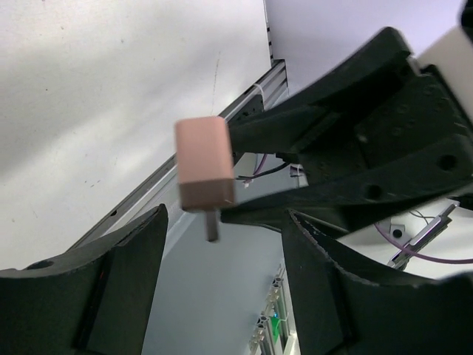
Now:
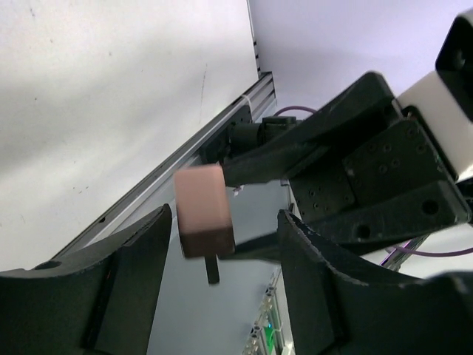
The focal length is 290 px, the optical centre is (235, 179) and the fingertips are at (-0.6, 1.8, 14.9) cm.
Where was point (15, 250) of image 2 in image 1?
[28, 245]
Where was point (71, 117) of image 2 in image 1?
[83, 108]
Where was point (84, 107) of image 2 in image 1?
[96, 97]
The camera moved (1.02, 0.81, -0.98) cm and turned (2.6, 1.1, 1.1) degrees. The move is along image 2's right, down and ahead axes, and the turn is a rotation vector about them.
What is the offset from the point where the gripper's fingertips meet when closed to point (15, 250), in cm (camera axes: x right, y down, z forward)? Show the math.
In image 1: (28, 245)
Lens distortion: small
Corrected for the turn = (28, 245) rotated by (-2.6, -1.1, -1.1) degrees = (18, 264)
Shift in y = 264 - 250 = 14 px
Pixels from centre = 264 - 179 = 85 px
Depth = (focal length × move down - pixels from centre × move ahead) / shift = (290 × 0.81 - 85 × (-0.98)) / 14 = (234.9 - (-83.3)) / 14 = 318.2 / 14 = 22.7 cm
Right of the camera ≈ -17.4 cm
Down from the camera ≈ 5.6 cm
Offset = (right, down, depth) - fingertips = (-17.4, 5.6, 22.7) - (-0.6, 1.8, 14.9) = (-16.8, 3.8, 7.8) cm
Is that point where the fingertips would close? no
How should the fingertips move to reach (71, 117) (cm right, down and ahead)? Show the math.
In image 1: (83, 108)
Lens distortion: small
Corrected for the turn = (83, 108) rotated by (-2.6, -1.1, -1.1) degrees = (76, 124)
Shift in y = 124 - 117 = 7 px, too small to triangulate
Depth ≈ 25.8 cm
Right of the camera ≈ -14.8 cm
Down from the camera ≈ -5.6 cm
Offset = (right, down, depth) - fingertips = (-14.8, -5.6, 25.8) - (-0.6, 1.8, 14.9) = (-14.2, -7.4, 10.9) cm
Is that point where the fingertips would close? no
